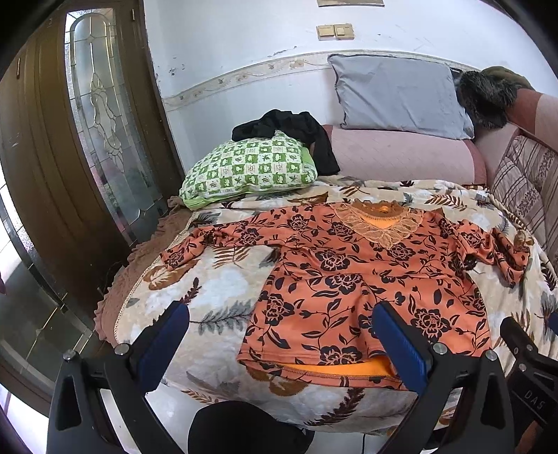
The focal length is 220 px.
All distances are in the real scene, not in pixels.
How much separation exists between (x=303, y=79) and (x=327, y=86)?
12.3cm

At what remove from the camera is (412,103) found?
68.4 cm

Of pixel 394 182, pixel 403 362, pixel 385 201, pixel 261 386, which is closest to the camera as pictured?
pixel 403 362

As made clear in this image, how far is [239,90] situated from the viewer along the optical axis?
3.295ft

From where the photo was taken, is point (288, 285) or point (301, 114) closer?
point (288, 285)

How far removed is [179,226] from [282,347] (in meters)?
0.598

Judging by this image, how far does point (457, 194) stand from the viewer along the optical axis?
2.020 ft

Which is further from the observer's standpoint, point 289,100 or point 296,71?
point 289,100

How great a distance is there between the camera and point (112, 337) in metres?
0.402

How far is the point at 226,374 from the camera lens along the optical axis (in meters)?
0.310

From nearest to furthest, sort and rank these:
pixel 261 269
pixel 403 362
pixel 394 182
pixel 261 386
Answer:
pixel 403 362
pixel 261 386
pixel 261 269
pixel 394 182

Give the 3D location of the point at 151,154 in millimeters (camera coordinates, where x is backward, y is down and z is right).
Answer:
(-1057, -439, -746)

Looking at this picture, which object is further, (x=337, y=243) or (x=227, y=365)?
(x=337, y=243)

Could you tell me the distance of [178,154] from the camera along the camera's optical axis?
123.7 cm

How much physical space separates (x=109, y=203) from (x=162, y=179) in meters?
0.409

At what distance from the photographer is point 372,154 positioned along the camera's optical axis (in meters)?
0.755

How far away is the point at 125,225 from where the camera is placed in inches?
36.22

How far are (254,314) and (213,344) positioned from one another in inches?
3.93

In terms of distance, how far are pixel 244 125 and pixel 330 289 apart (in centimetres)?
70.9

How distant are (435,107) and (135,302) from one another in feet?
4.297

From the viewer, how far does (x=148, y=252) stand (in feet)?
2.029

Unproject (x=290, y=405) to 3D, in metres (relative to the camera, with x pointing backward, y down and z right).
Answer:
(-0.271, 0.300, 0.020)

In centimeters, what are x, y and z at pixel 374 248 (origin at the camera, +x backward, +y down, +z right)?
(-49.6, 5.0, 23.6)
